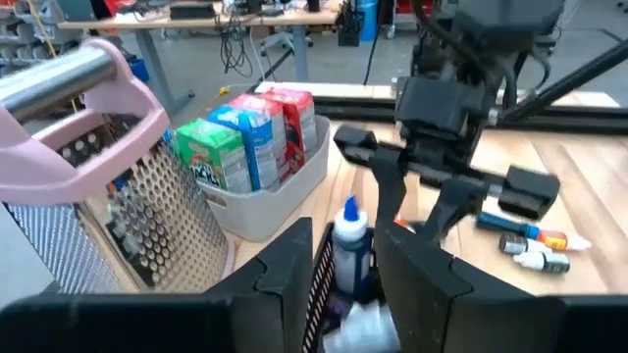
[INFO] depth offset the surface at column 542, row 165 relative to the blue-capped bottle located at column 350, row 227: 21.3 cm
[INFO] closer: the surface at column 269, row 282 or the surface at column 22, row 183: the surface at column 269, row 282
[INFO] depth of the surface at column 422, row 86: 23.0 cm
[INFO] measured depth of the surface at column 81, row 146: 26.5 cm
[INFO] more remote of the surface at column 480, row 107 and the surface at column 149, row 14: the surface at column 149, row 14
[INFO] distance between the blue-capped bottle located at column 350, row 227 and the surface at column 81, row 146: 23.6 cm
